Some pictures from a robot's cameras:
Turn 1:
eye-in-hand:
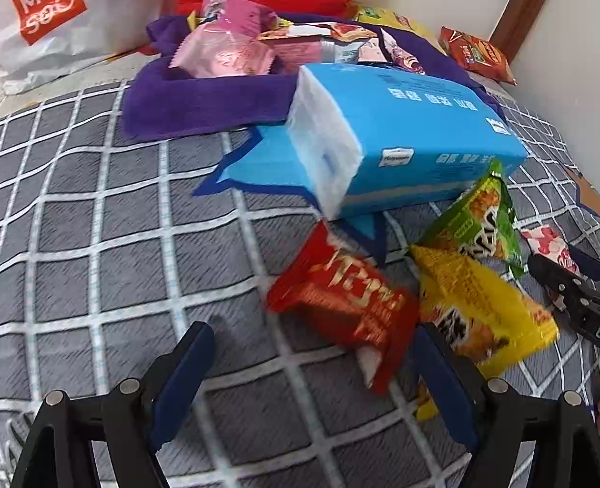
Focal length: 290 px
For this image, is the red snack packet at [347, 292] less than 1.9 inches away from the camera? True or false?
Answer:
False
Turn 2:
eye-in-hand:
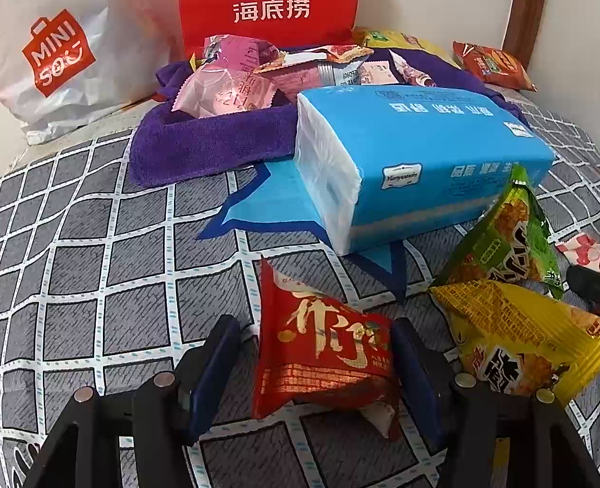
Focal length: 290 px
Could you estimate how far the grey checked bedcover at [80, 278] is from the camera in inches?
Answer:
Around 5.2 inches
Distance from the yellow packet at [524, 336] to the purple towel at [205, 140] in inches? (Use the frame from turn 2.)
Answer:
Around 7.5 inches
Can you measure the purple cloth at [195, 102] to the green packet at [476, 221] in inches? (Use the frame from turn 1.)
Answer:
Around 7.0 inches
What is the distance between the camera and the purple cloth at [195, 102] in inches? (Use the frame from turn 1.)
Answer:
Around 6.4 inches
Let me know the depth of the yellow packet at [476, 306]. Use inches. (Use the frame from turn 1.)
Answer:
Around 3.9 inches
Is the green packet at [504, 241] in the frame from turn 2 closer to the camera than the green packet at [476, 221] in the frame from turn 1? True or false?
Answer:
True
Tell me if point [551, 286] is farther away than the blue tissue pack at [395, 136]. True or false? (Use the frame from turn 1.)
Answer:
True
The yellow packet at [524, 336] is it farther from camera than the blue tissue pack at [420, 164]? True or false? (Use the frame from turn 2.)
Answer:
False
